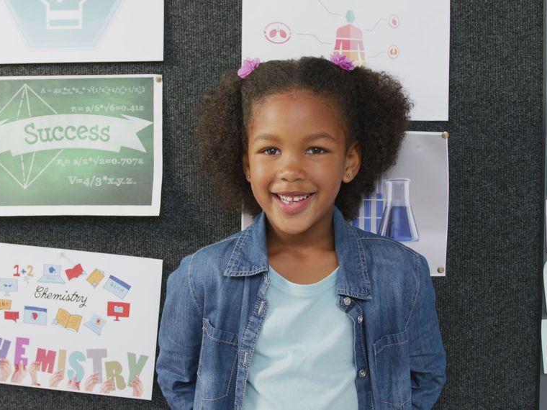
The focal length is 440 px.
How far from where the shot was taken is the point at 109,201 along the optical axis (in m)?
0.79

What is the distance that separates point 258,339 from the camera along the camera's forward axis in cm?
60

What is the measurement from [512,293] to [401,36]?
0.50 meters

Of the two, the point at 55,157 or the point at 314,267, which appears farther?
the point at 55,157

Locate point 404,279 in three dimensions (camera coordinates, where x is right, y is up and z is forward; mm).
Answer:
(190, -108, 644)

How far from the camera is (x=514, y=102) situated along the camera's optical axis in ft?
2.60

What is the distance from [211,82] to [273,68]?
19 centimetres

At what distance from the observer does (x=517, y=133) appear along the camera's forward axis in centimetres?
80

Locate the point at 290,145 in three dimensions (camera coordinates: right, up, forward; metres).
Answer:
(0.02, 0.08, 0.58)

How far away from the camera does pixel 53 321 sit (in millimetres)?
793

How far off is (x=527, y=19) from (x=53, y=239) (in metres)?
0.93

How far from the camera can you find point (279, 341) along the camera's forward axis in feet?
1.97

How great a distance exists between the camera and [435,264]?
31.1 inches

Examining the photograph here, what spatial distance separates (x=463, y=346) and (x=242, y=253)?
1.52 ft

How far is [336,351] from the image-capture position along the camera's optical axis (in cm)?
60

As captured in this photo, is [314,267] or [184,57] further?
[184,57]

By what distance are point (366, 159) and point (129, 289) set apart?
0.47 m

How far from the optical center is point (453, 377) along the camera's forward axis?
806mm

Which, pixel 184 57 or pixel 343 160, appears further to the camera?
pixel 184 57

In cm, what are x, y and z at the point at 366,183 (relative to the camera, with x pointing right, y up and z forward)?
(16, 4, 75)

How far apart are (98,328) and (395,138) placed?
2.00ft
